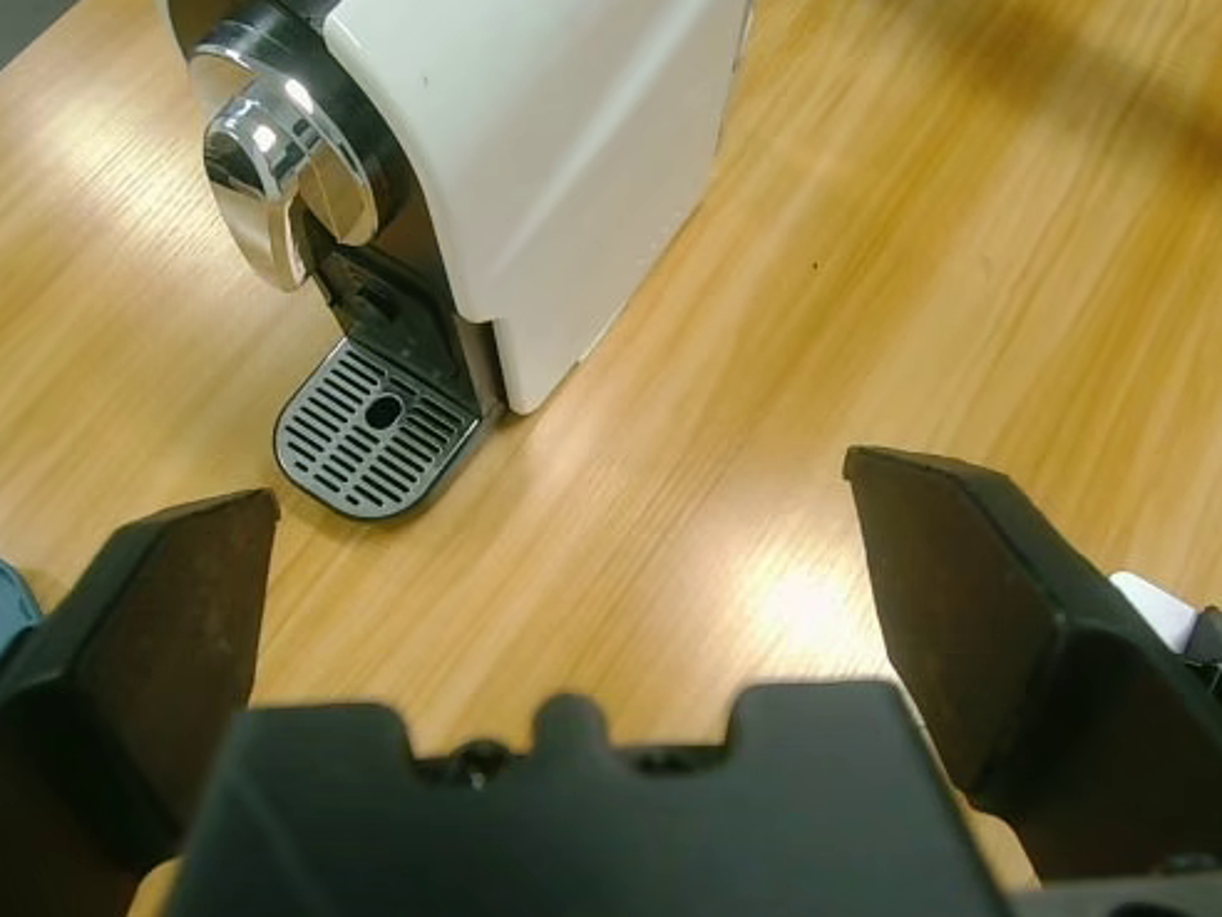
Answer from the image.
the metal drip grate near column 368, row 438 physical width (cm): 8
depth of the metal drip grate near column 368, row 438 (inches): 14
